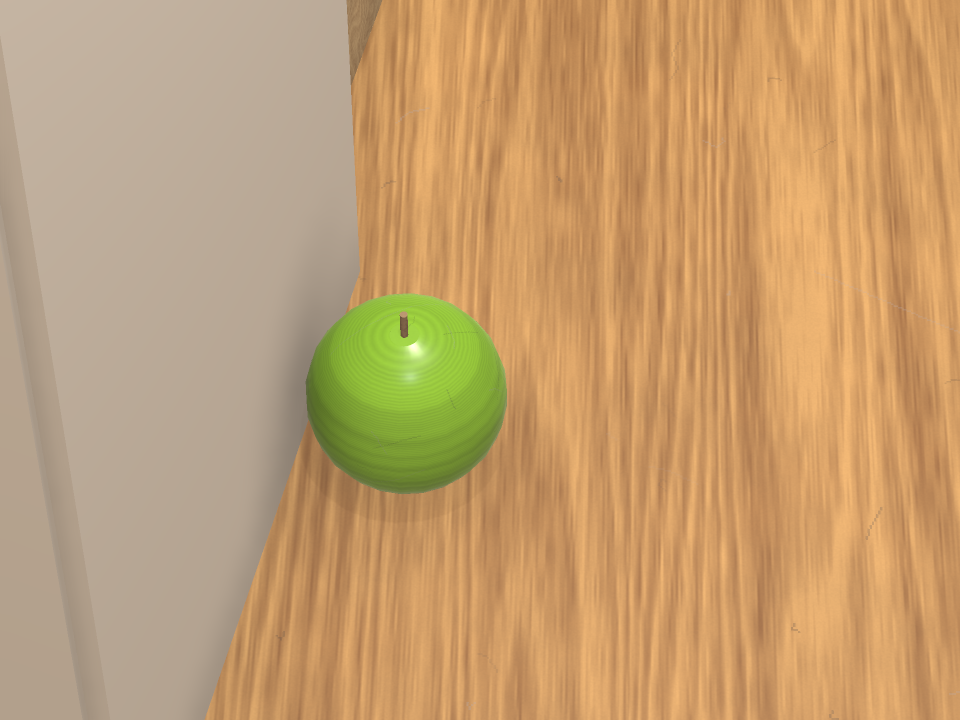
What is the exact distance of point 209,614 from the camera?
3.502 feet

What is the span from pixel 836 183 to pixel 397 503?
0.21m

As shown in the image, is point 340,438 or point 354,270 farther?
point 354,270

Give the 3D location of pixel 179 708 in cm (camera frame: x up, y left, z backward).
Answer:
(-10.5, 9.1, -105.0)

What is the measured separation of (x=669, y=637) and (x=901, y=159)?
223 mm

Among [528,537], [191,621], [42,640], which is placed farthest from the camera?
[528,537]

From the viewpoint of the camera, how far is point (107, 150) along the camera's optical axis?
0.86 metres

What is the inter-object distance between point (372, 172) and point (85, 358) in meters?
0.37

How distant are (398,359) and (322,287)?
0.182 feet

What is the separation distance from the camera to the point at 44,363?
0.84 m

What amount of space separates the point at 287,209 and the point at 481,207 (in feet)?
0.53

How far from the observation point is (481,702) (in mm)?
1092

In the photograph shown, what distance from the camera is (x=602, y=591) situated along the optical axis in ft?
3.67

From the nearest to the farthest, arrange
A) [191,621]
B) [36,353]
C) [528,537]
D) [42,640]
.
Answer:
[36,353]
[42,640]
[191,621]
[528,537]

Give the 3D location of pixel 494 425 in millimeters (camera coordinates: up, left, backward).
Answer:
(-21, -5, -1119)

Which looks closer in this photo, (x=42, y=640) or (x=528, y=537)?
(x=42, y=640)

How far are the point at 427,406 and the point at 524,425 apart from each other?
0.226ft

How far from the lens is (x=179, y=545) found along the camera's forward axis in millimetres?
1011

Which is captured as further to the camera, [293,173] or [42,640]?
[293,173]

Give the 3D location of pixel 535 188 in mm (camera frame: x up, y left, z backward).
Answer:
(60, -20, -1227)

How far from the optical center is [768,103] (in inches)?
49.28

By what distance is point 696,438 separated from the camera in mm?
1157

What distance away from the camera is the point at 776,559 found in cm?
112.5
